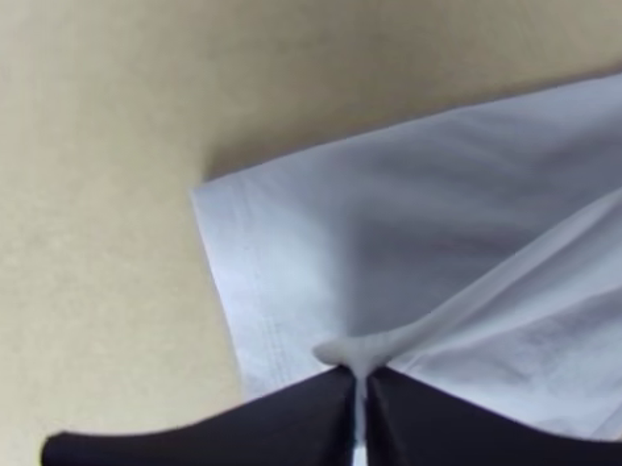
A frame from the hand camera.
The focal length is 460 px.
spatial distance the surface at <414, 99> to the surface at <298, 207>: 74 mm
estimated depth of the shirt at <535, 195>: 190 mm
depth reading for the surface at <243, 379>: 170 mm
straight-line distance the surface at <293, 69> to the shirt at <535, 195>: 123 mm
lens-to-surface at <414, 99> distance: 196 mm
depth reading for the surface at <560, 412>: 182 mm
